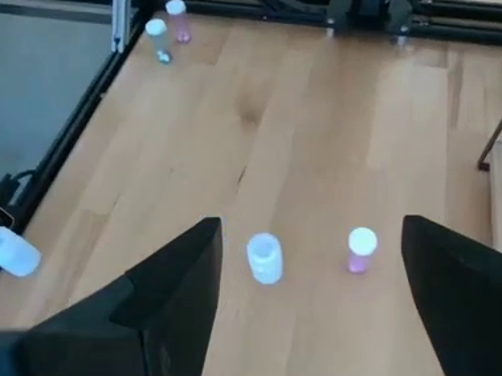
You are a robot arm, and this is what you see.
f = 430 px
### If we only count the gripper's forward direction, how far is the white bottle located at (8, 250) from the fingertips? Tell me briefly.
Roughly 276 mm.

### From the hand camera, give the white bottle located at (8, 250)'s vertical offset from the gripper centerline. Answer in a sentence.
Go 182 mm down.

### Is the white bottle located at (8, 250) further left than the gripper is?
yes

